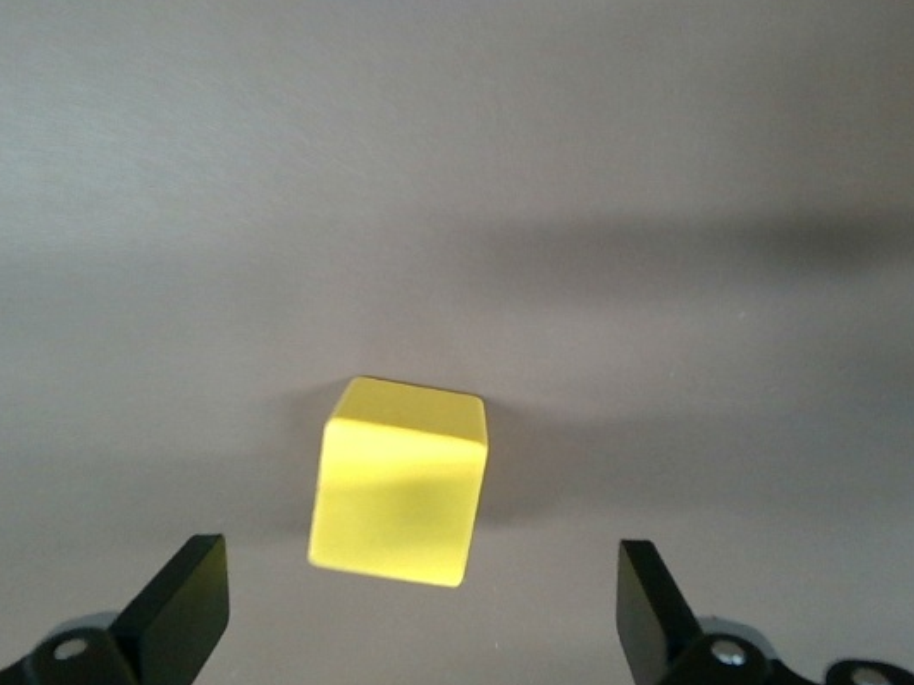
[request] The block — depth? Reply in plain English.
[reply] The block is at a depth of 20.4 cm.
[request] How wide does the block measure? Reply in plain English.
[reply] The block is approximately 5.1 cm in width.
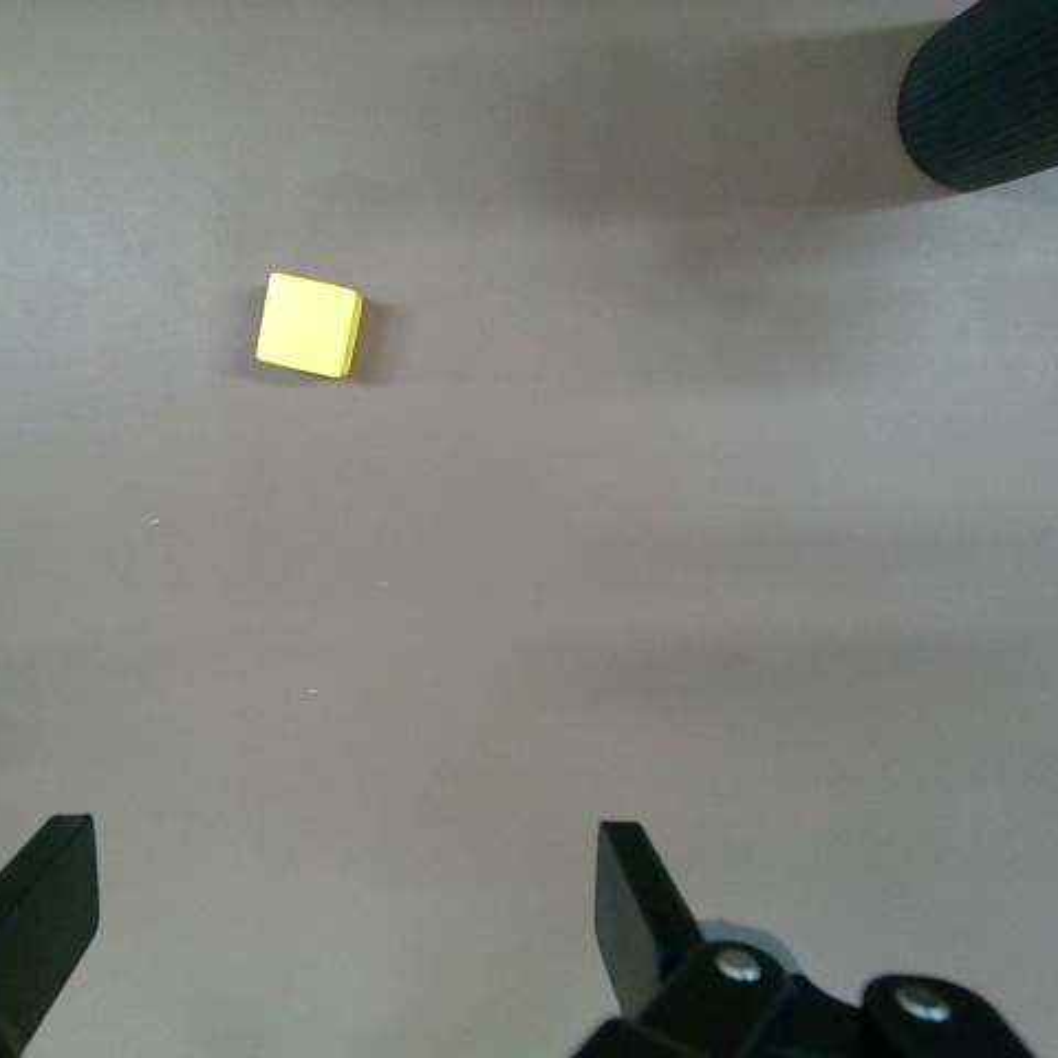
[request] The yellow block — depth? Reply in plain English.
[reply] The yellow block is at a depth of 48.1 cm.
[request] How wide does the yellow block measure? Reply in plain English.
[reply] The yellow block is approximately 5.7 cm in width.
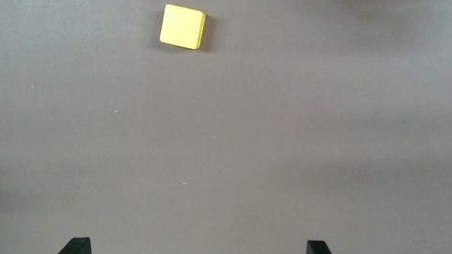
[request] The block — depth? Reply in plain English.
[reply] The block is at a depth of 48.0 cm.
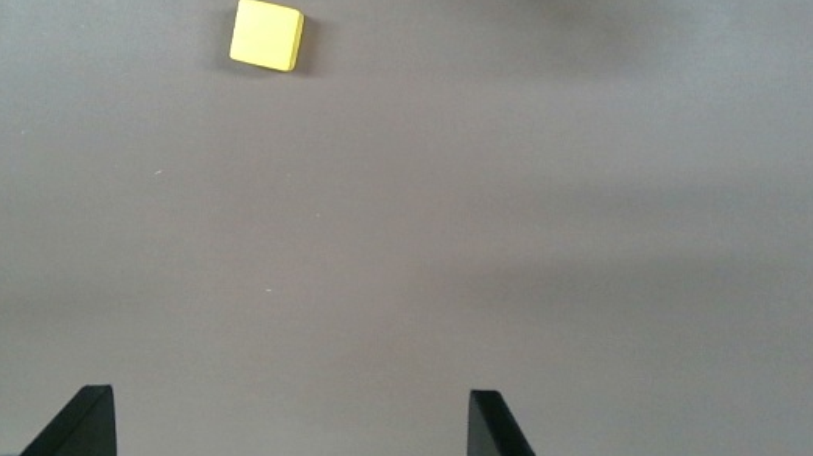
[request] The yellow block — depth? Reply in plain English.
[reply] The yellow block is at a depth of 48.8 cm.
